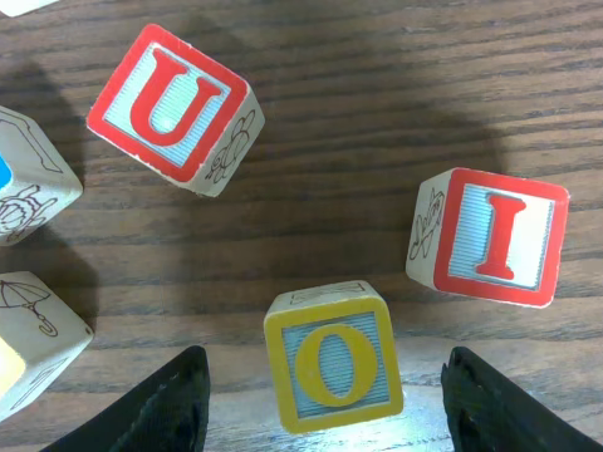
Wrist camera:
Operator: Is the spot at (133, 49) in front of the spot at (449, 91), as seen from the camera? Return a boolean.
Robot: True
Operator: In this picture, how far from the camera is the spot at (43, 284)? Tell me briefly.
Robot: The spot at (43, 284) sits about 13 cm away.
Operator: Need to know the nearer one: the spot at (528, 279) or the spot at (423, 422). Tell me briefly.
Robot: Looks like the spot at (528, 279).
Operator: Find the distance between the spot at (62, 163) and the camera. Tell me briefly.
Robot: Maybe 13 cm.
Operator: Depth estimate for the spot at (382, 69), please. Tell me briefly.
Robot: 13 cm or so.
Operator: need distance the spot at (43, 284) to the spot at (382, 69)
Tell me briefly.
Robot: Close to 12 cm.
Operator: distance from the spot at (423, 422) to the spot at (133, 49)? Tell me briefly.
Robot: Straight line: 13 cm.
